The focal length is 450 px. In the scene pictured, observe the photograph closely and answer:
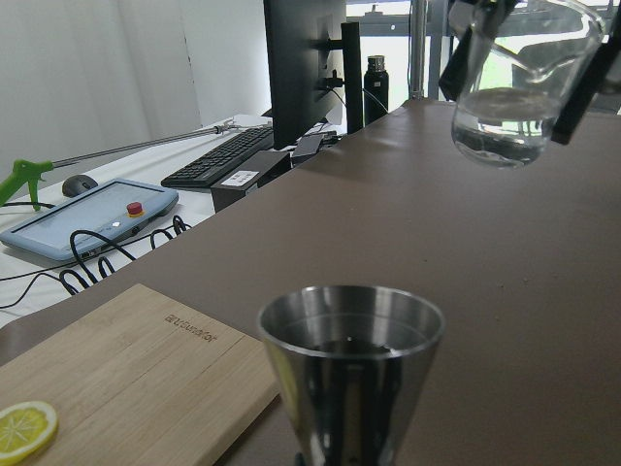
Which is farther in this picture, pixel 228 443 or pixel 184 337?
pixel 184 337

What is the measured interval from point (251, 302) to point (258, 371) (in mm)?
123

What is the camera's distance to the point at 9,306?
0.705 metres

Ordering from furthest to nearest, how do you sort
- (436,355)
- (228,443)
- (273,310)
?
(436,355)
(228,443)
(273,310)

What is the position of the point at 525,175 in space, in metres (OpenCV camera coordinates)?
(0.368, -0.104, 0.774)

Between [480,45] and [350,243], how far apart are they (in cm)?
44.9

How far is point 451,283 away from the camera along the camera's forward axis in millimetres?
519

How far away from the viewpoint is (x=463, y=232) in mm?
618

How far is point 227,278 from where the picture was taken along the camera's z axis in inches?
22.08

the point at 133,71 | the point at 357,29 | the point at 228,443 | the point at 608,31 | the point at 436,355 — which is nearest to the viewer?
the point at 608,31

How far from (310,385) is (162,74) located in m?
2.424

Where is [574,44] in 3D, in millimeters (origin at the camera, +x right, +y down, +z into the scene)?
(95, -69, 162)

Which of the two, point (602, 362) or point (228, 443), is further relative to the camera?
point (602, 362)

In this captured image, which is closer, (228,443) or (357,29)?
(228,443)

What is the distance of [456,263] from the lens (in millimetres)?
554

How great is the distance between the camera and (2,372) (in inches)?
16.60

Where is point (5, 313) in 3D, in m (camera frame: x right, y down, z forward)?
(-0.474, 0.120, 0.696)

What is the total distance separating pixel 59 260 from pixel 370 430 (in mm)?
825

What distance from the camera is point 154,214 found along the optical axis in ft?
3.032

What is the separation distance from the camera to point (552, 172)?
2.539ft

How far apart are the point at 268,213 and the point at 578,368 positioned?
0.465 metres

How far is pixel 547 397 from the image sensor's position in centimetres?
37.4

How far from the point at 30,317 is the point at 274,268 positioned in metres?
0.281
